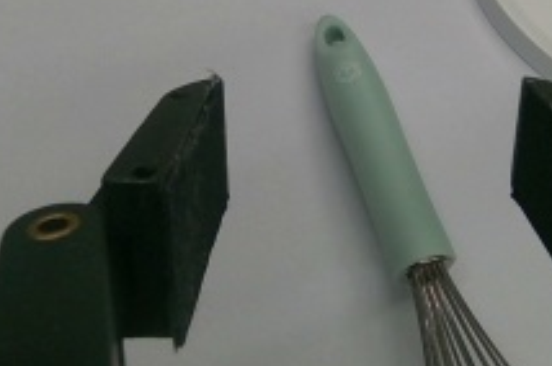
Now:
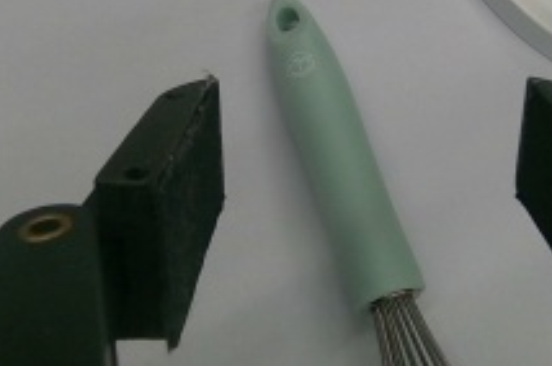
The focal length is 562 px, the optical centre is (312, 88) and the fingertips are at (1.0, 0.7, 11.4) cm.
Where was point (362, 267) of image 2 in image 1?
[398, 235]
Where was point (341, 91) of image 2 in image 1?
[382, 95]
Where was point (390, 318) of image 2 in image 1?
[426, 284]
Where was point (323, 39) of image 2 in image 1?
[365, 53]
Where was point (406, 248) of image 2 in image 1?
[436, 220]
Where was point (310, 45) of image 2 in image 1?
[355, 56]
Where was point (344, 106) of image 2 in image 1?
[385, 107]
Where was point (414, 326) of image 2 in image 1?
[448, 292]
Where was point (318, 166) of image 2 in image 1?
[361, 155]
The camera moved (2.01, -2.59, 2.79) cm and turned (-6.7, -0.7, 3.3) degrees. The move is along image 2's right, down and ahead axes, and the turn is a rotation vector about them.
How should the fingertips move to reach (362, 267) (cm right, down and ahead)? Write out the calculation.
Match in image 1: (398, 235)
Lens distortion: small
Corrected for the turn = (398, 235) rotated by (6.7, 0.7, -3.3) degrees = (409, 162)
Disparity in y = 162 − 267 = -105 px
Pixels from centre = 162 − 88 = 74 px
Depth = (focal length × move down − pixels from centre × move ahead) ÷ disparity = (562 × (-2.59) − 74 × 2.79) ÷ (-105) = (-1455.58 − 206.46) ÷ (-105) = -1662.04 ÷ (-105) = 15.8 cm
Right of the camera = (x − centre x) × depth ÷ focal length = (362 − 312) × 15.8 ÷ 562 = 1.4 cm
Down from the camera = (y − centre y) × depth ÷ focal length = (267 − 88) × 15.8 ÷ 562 = 5.0 cm
Offset = (right, down, depth) − fingertips = (1.4, 5.0, 15.8) − (1.0, 0.7, 11.4) = (0.4, 4.3, 4.4) cm
Would the fingertips close on that exact spot? no
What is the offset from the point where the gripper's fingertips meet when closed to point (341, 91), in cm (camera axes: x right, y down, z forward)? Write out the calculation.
Match in image 1: (382, 95)
Lens distortion: small
Corrected for the turn = (382, 95) rotated by (6.7, 0.7, -3.3) degrees = (388, 25)
Disparity in y = 25 − 91 = -66 px
Pixels from centre = 25 − 88 = -63 px
Depth = (focal length × move down − pixels from centre × move ahead) ÷ disparity = (562 × (-2.59) − (-63) × 2.79) ÷ (-66) = (-1455.58 − (-175.77)) ÷ (-66) = -1279.81 ÷ (-66) = 19.4 cm
Right of the camera = (x − centre x) × depth ÷ focal length = (341 − 312) × 19.4 ÷ 562 = 1.0 cm
Down from the camera = (y − centre y) × depth ÷ focal length = (91 − 88) × 19.4 ÷ 562 = 0.1 cm
Offset = (right, down, depth) − fingertips = (1.0, 0.1, 19.4) − (1.0, 0.7, 11.4) = (0.0, -0.6, 8.0) cm
Would the fingertips close on that exact spot? no
